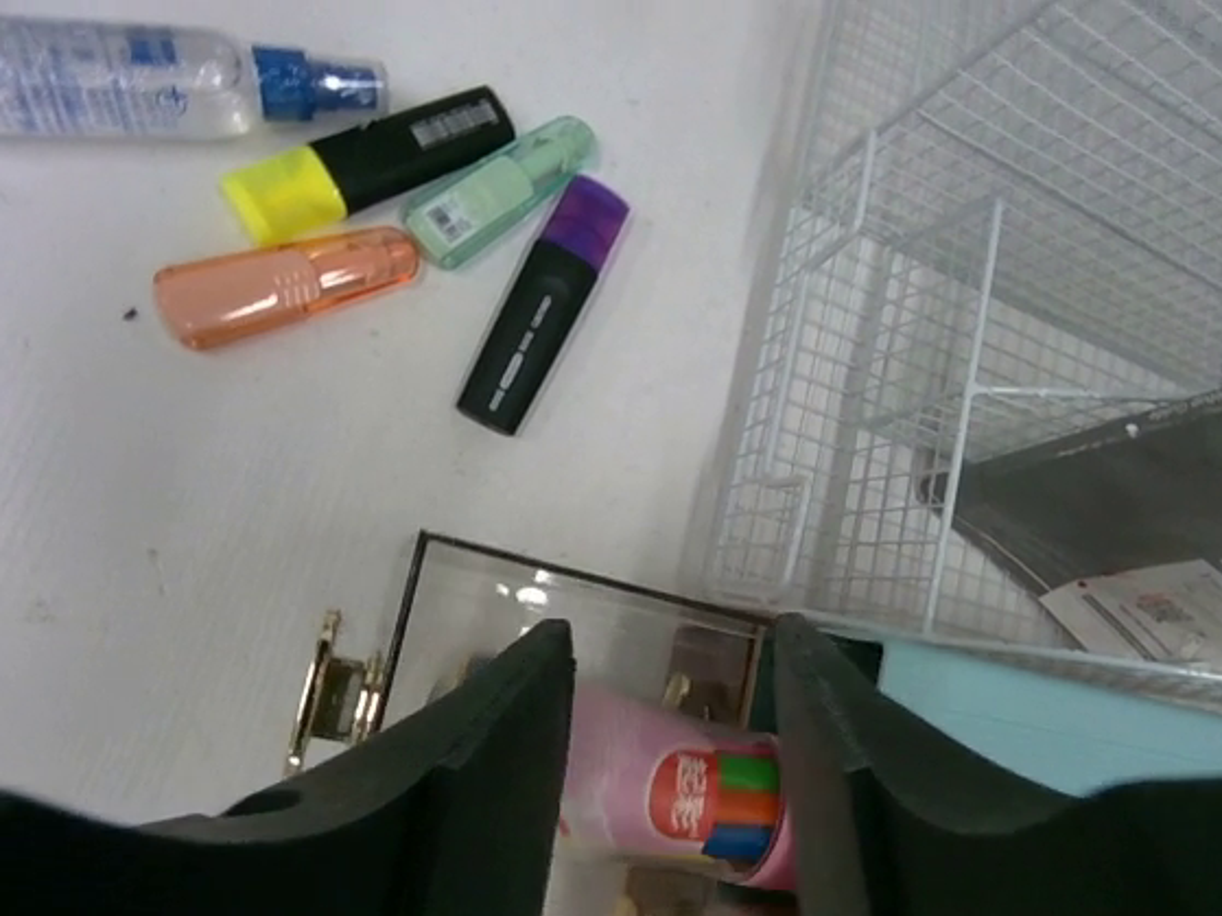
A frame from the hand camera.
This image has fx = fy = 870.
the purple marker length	11cm
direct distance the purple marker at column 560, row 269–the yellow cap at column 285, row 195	10cm
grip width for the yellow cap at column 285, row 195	3cm
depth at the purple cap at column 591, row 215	33cm
